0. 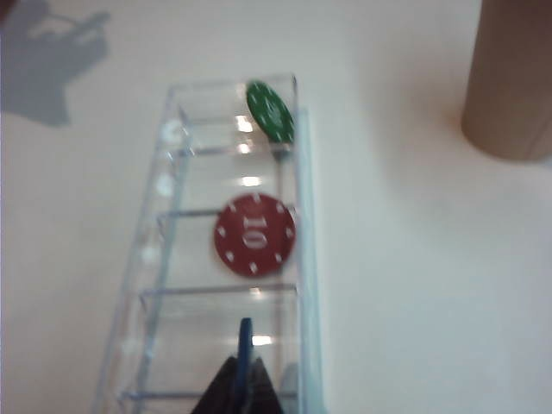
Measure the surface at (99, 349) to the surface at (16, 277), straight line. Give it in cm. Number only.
6.7
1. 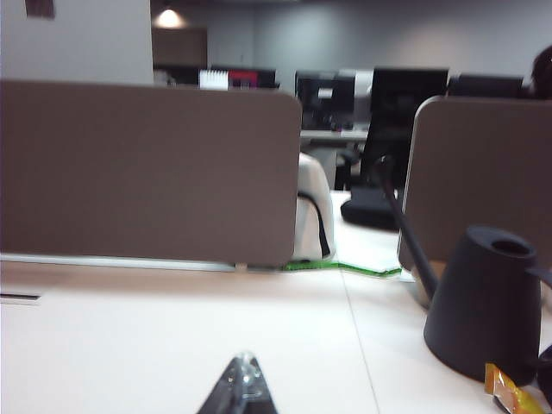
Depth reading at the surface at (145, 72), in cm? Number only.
208.1
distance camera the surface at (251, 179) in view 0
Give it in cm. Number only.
21.9
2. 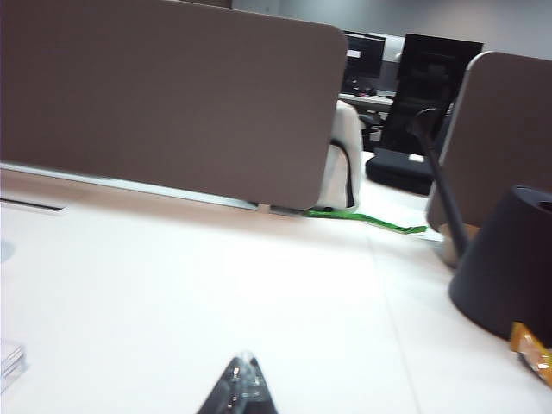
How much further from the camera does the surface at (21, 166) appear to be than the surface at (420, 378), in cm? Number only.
38.6
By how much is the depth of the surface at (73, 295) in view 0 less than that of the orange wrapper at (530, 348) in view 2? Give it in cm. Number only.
26.0
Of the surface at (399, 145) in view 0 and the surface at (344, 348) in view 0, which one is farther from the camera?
surface at (399, 145) in view 0
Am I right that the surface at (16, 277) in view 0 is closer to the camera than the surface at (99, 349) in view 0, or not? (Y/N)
N
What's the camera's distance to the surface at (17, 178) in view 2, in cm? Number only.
74.2
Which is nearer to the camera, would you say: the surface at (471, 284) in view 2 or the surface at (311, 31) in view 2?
surface at (471, 284) in view 2
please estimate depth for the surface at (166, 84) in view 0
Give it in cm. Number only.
28.0
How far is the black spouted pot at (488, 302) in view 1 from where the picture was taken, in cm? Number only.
48.9
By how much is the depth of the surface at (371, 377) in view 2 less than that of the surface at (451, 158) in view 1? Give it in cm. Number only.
29.5
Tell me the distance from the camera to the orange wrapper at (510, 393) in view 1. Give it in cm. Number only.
45.6
